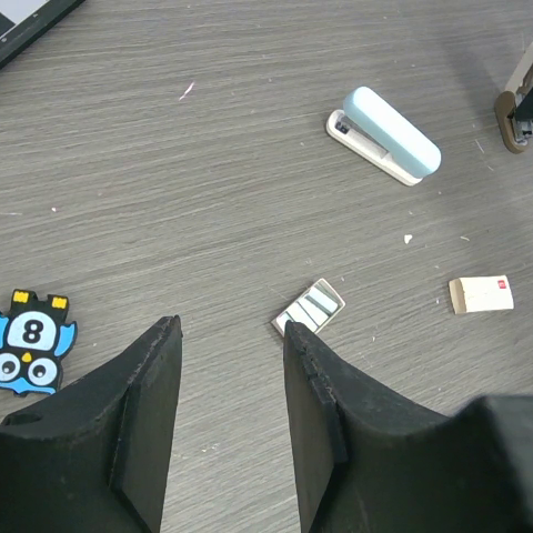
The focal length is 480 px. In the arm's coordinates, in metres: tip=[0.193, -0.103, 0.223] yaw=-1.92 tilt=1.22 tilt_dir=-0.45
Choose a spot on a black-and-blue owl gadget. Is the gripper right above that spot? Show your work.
Black-and-blue owl gadget: at (29, 344)
Spot straight below the gripper: (154, 388)
Error right in the picture ≈ -0.085 m
Error up in the picture ≈ 0.023 m
Picture right, in the arm's axes = (cos(yaw), sin(yaw)) = (cos(-1.92), sin(-1.92)) = (-0.342, -0.940)
Picture up, in the arm's axes = (-sin(yaw), cos(yaw)) = (0.940, -0.342)
Move = error right · picture right + error up · picture up = -0.085 · (-0.342, -0.940) + 0.023 · (0.940, -0.342) = (0.051, 0.072) m
New position = tip + move = (0.193, -0.103) + (0.051, 0.072) = (0.244, -0.031) m
Length of the move = √(0.051² + 0.072²) = 0.088 m
Lined up (within 0.02 m)? 0.088 ≥ 0.02, so no
